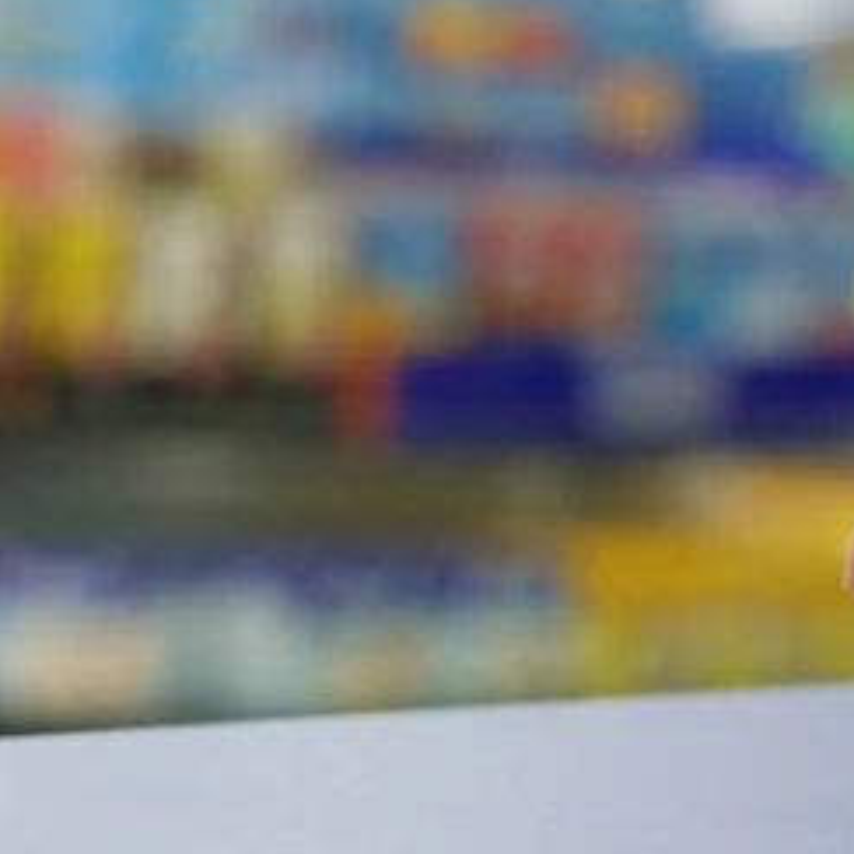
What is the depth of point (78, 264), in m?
2.885
